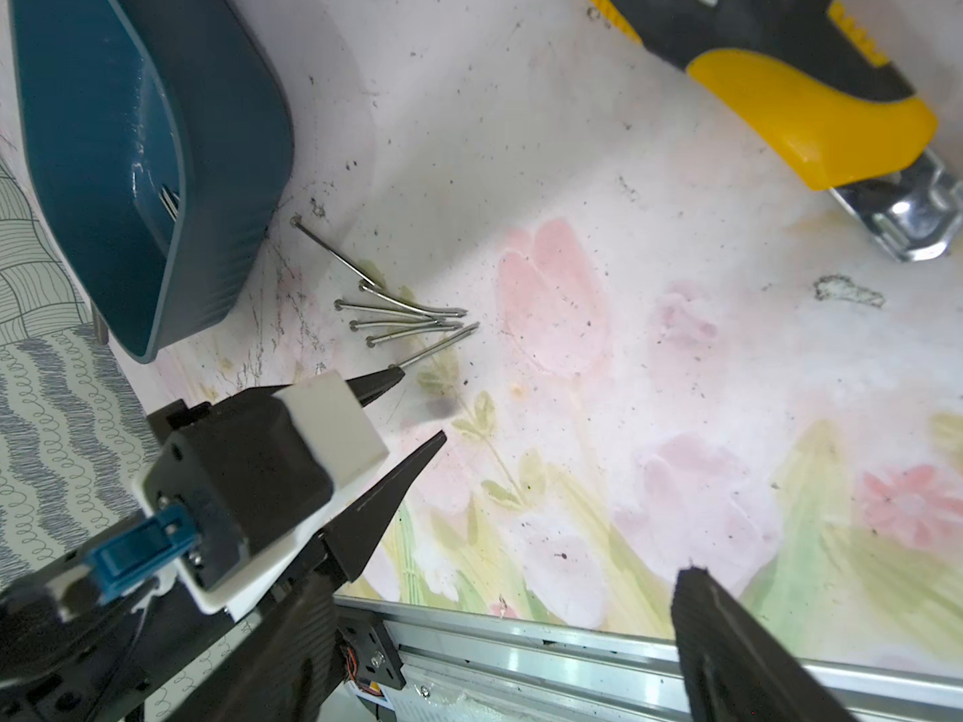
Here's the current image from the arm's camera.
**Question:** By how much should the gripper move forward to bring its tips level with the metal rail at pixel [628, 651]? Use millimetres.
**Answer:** 83 mm.

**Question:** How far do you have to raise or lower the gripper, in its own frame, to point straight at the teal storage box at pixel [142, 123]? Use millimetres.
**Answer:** 74 mm up.

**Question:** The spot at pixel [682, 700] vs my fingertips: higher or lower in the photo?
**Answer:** Lower.

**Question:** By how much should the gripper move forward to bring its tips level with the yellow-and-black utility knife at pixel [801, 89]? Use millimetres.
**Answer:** 65 mm.

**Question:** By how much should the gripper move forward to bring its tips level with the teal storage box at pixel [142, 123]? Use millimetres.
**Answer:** 301 mm.

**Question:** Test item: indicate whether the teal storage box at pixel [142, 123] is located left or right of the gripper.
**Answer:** Left.

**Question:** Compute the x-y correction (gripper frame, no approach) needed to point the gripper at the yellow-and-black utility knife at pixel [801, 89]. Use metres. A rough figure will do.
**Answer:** 0.07 m right and 0.09 m up.

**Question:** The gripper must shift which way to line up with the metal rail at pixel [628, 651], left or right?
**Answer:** Right.

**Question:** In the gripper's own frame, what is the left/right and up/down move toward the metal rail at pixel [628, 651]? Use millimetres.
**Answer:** 68 mm right and 157 mm down.

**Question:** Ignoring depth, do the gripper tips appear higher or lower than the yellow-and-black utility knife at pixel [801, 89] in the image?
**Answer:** Lower.

